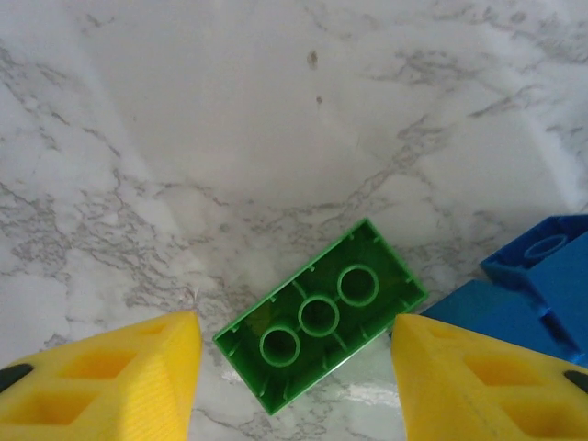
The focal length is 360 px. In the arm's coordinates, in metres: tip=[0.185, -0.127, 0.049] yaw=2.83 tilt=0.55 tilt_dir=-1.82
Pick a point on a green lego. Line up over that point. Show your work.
Green lego: at (321, 317)
Going straight down, the gripper lands at: (299, 311)
Gap right in the picture ≈ 0.007 m
Gap up in the picture ≈ -0.002 m
Picture right, in the arm's axes = (cos(yaw), sin(yaw)) = (cos(2.83), sin(2.83)) = (-0.952, 0.307)
Picture up, in the arm's axes = (-sin(yaw), cos(yaw)) = (-0.307, -0.952)
Move = gap right × picture right + gap up × picture up = 0.007 × (-0.952, 0.307) + (-0.002) × (-0.307, -0.952) = (-0.006, 0.004) m
New position = tip + move = (0.185, -0.127) + (-0.006, 0.004) = (0.179, -0.123) m
Length of the move = √((-0.006)² + 0.004²) = 0.007 m
Lined up before moving (within 0.02 m)? 0.007 < 0.02, so yes
